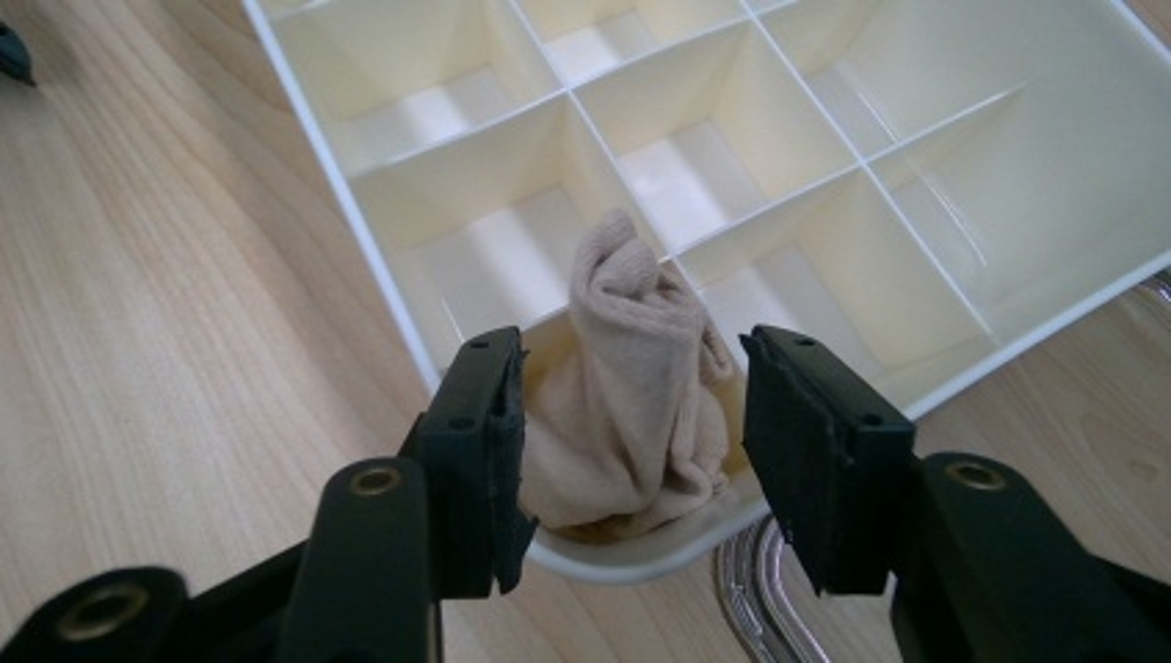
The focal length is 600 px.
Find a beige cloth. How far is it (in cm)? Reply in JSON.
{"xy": [628, 429], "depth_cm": 13.2}
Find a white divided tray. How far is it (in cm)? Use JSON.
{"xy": [885, 161], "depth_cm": 17.5}
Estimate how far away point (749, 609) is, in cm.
17.5
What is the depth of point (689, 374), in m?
0.131
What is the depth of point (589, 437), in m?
0.140
